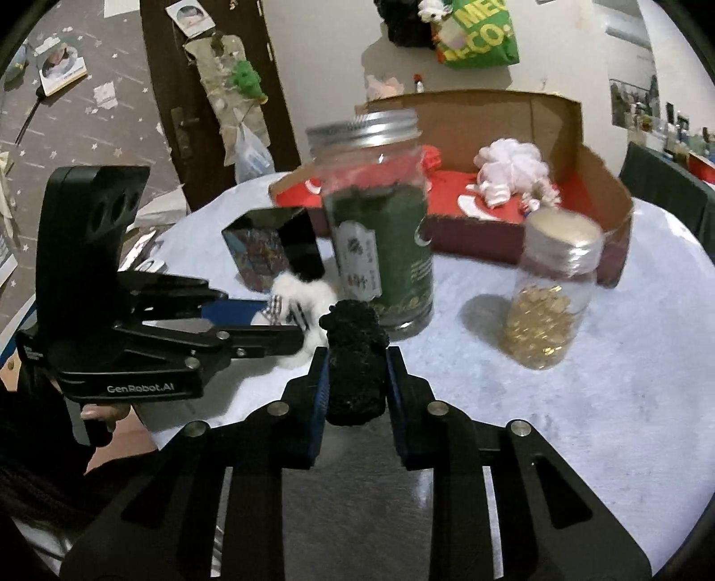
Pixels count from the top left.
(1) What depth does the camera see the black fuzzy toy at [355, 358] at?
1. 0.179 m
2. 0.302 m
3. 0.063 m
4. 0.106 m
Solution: 4
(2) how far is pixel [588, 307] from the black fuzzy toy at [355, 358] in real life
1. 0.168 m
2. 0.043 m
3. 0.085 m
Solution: 1
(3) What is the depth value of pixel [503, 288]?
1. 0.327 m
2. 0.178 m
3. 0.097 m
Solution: 2
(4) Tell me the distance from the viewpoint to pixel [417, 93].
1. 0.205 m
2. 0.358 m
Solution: 2
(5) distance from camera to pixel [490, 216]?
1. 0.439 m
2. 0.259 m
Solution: 2
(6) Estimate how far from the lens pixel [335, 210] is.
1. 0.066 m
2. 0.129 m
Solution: 2
